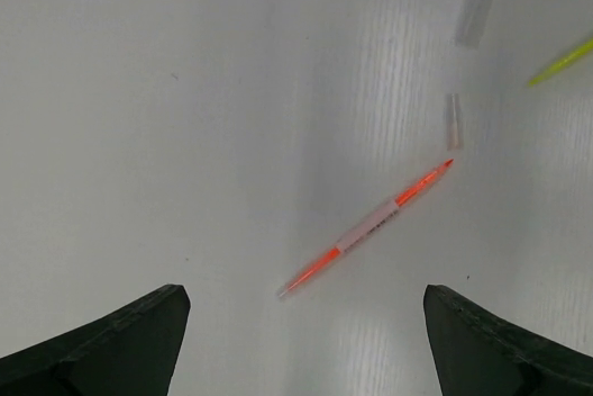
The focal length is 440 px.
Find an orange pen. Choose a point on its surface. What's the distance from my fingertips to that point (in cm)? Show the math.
Where the fingertips would meet: pixel (303, 291), depth ≈ 14.9 cm
Orange pen: pixel (389, 209), depth ≈ 28.8 cm
Ahead = object depth - fingertip depth = 28.8 - 14.9 = 13.9 cm
Right of the fingertips ≈ 5.0 cm
Down from the fingertips ≈ -3.8 cm
Straight-line distance = √(ahead² + right² + down²) = √(13.9² + 5.0² + (-3.8)²) = 15.3 cm
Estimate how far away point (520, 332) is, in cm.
9.7
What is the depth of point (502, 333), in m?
0.097
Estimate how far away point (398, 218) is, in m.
0.289
